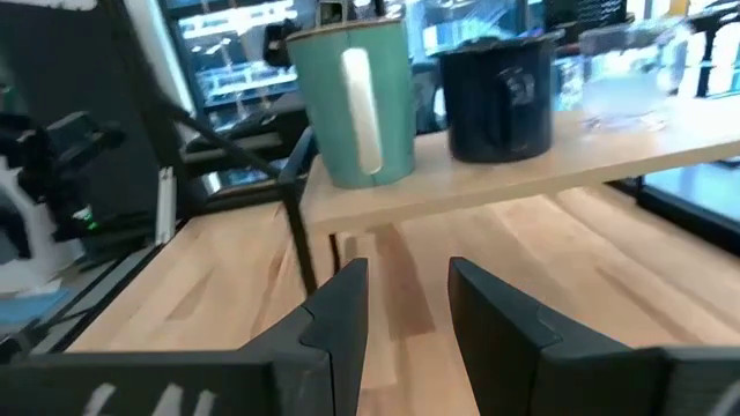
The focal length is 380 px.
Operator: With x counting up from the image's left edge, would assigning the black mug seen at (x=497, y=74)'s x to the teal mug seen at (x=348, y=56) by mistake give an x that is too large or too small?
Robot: too large
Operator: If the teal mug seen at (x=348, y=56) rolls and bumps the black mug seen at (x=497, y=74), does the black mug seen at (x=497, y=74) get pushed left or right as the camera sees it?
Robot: right
